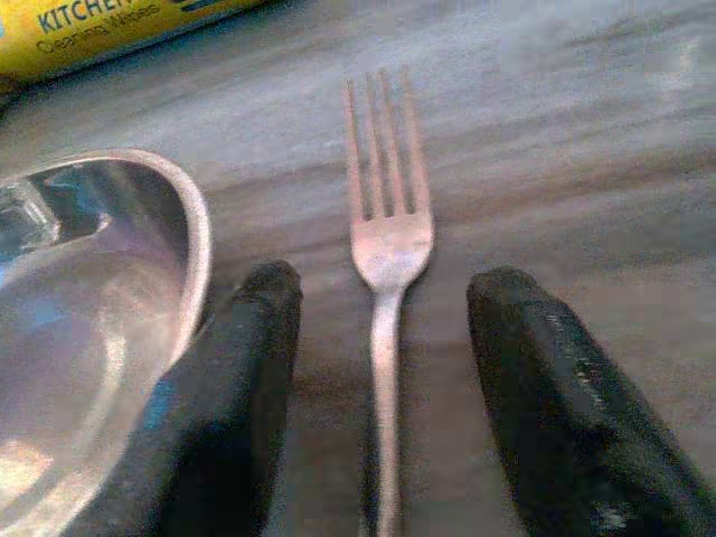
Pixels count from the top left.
Of the fork near (386,241) and the spot at pixel (188,329), the camera is closer to the spot at pixel (188,329).
Seen from the camera, the spot at pixel (636,235) lies at a depth of 10.0cm.
The distance from the spot at pixel (636,235) to the fork near (386,241) is 5.8cm.
The spot at pixel (222,58) lies at roughly 23.8cm from the camera.
Looking through the camera, the spot at pixel (490,519) is about 7.5cm away.
